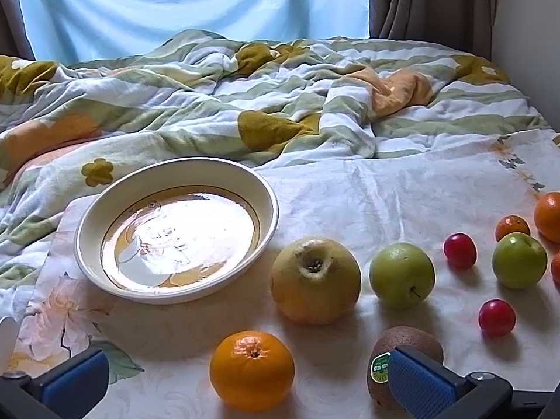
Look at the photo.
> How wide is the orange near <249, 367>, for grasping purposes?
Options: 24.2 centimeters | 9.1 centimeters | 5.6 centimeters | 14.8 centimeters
5.6 centimeters
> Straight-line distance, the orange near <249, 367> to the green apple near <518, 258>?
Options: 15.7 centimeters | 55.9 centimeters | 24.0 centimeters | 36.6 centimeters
24.0 centimeters
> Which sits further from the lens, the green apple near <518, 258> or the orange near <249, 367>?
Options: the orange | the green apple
the green apple
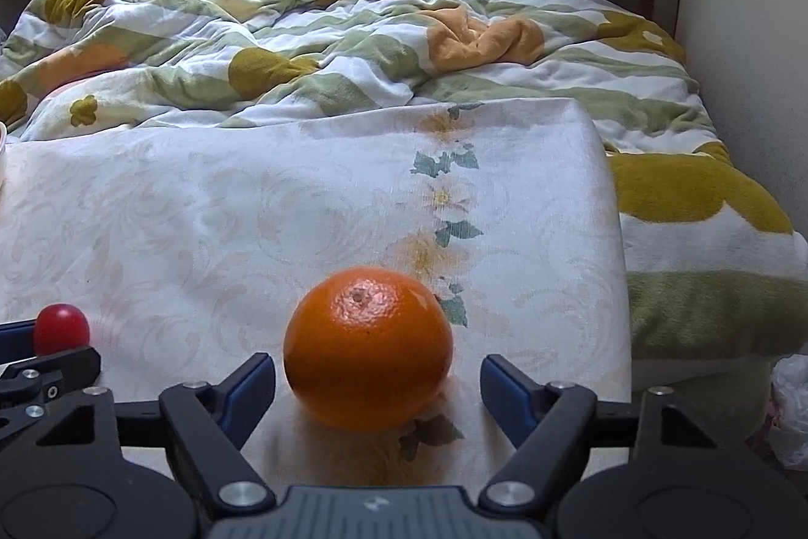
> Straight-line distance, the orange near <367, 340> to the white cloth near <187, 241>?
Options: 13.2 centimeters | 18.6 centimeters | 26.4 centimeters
13.2 centimeters
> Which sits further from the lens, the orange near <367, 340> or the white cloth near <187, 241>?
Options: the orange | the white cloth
the white cloth
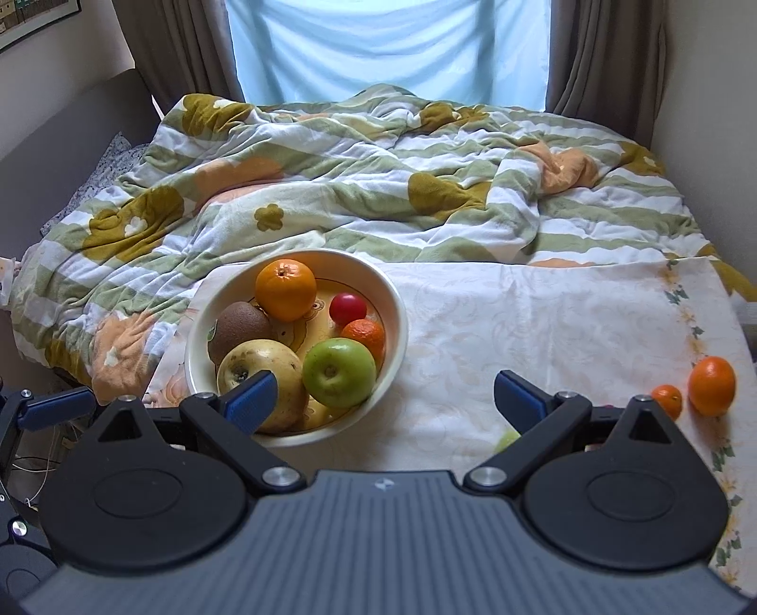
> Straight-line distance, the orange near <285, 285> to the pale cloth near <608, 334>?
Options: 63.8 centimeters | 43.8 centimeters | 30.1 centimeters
30.1 centimeters
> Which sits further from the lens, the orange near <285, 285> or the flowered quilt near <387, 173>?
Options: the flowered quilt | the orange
the flowered quilt
